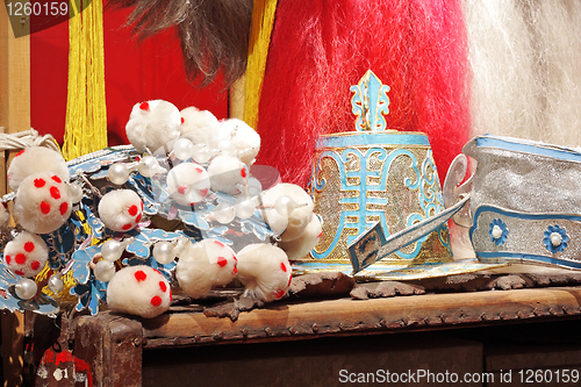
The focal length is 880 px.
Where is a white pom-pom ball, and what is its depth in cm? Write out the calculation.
Pixel: (205, 266)
Endpoints: (179, 282), (232, 250)
Size in pixels = √((232 - 179)² + (282 - 250)²) = 62 px
Physical size ≈ 6.6 cm
Distance from the camera = focal length · physical size / size in pixels = 880 · 6.6 / 62 = 93.7 cm
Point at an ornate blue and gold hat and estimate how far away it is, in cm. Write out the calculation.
Pixel: (380, 199)
Endpoints: (352, 87), (399, 278)
Size in pixels = √((399 - 352)² + (278 - 87)²) = 197 px
Physical size ≈ 26.2 cm
Distance from the camera = focal length · physical size / size in pixels = 880 · 26.2 / 197 = 117.0 cm
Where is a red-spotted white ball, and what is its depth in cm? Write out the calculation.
Pixel: (138, 292)
Endpoints: (107, 288), (171, 295)
Size in pixels = √((171 - 107)² + (295 - 288)²) = 64 px
Physical size ≈ 6.6 cm
Distance from the camera = focal length · physical size / size in pixels = 880 · 6.6 / 64 = 90.8 cm
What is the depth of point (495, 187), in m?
1.14
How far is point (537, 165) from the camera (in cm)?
112.4
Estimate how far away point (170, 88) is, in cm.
146.1
